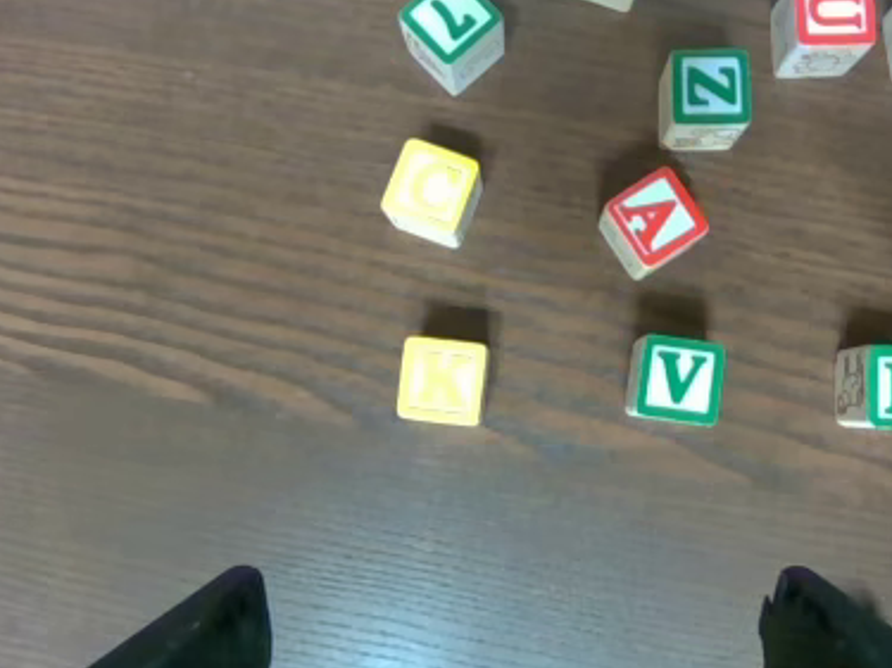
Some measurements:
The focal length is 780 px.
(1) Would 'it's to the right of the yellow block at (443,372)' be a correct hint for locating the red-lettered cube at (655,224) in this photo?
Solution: yes
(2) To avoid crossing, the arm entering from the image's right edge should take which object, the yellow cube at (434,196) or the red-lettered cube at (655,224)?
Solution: the red-lettered cube
